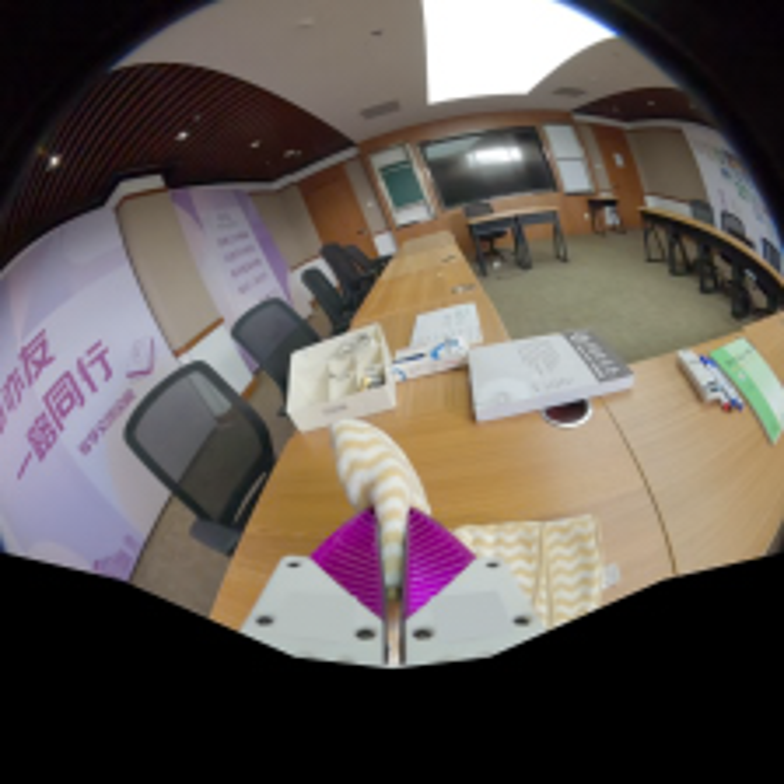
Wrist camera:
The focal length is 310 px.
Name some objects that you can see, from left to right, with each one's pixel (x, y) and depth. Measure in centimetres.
- black mesh chair: [194, 432]; 86.0 cm
- black mesh chair: [271, 330]; 140.4 cm
- white box: [309, 407]; 59.4 cm
- wooden door: [330, 201]; 485.8 cm
- black mesh chair: [337, 309]; 198.9 cm
- black mesh chair: [355, 285]; 250.0 cm
- black mesh chair: [355, 253]; 307.2 cm
- toothpaste box: [421, 362]; 64.3 cm
- black television screen: [495, 162]; 401.8 cm
- white box: [509, 379]; 49.6 cm
- whiteboard: [575, 176]; 381.0 cm

